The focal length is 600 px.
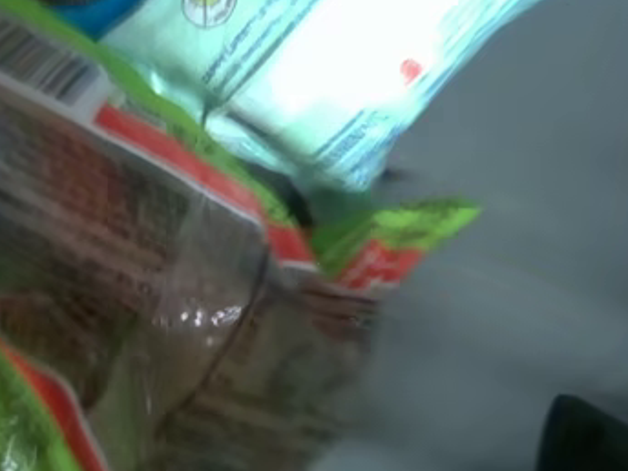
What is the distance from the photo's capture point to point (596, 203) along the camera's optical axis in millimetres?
181

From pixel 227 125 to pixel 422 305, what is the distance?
8.0cm

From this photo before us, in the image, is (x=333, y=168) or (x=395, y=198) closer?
(x=333, y=168)

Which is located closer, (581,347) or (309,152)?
(309,152)

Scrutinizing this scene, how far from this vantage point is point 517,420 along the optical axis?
178 millimetres

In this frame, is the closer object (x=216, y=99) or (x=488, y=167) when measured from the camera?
(x=216, y=99)

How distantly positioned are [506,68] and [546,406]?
0.096m

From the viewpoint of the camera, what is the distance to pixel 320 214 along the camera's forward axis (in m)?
0.161

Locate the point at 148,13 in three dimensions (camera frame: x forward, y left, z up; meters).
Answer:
(0.127, 0.037, 0.049)

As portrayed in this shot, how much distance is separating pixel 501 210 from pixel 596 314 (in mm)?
40

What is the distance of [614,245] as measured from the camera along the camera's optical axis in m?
0.181

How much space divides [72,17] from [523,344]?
5.83 inches

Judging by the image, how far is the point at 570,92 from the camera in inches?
6.99

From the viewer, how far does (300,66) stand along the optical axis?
133 millimetres

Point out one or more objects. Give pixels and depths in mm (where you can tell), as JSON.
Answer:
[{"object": "pale blue pack", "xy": [371, 17], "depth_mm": 134}, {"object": "green pack", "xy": [172, 347]}, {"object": "barcode", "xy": [15, 62], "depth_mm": 114}]

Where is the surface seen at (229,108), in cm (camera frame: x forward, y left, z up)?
(13.2, 1.9, 2.9)

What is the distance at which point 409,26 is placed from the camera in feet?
0.448

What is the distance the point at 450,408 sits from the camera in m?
0.177
